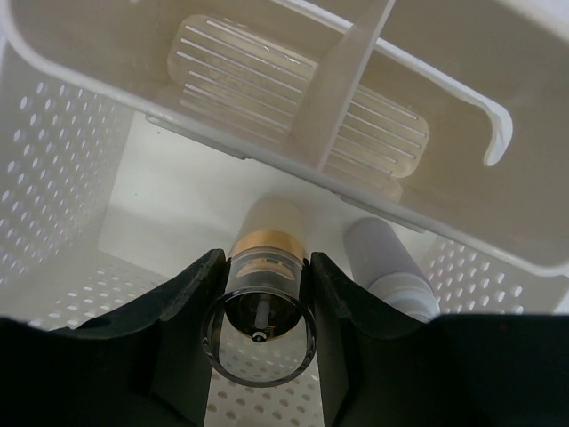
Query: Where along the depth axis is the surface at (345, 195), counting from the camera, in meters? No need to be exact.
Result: About 0.07 meters from the camera.
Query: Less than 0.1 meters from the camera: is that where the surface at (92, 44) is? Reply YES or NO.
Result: YES
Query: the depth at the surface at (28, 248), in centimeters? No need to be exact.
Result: Around 15 centimeters.
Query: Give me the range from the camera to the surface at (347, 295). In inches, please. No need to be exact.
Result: It's roughly 4 inches from the lens.
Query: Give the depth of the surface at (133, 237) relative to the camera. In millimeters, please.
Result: 220 millimeters.
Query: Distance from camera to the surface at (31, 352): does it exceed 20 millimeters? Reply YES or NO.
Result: YES
